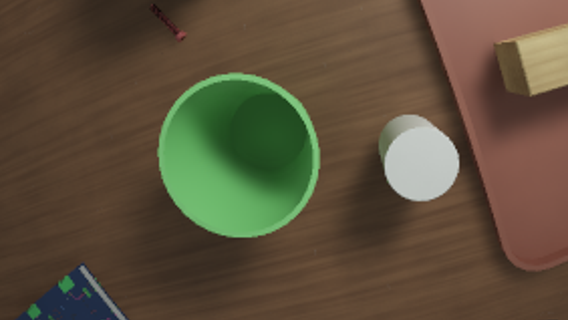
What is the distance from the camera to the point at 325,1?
310 millimetres

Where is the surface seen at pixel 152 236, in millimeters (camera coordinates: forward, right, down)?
(364, -104, 58)

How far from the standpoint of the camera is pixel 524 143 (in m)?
0.30

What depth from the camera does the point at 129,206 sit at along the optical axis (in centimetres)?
36.1

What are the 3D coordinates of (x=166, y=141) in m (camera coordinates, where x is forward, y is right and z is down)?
(0.247, -0.062, -0.010)

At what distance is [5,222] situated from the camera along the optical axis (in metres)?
0.39

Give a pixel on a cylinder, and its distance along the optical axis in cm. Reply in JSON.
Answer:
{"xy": [417, 157], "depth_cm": 25.6}

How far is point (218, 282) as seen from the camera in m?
0.36

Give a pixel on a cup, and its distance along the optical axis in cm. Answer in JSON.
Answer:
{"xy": [238, 155], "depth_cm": 33.5}

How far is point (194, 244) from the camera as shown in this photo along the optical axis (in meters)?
0.36

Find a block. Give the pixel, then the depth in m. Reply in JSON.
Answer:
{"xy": [564, 55], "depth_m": 0.244}

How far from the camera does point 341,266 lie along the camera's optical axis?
34.6 centimetres

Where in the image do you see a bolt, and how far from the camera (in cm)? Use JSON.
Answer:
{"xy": [168, 23], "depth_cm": 32.3}

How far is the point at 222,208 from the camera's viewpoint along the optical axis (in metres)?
0.27
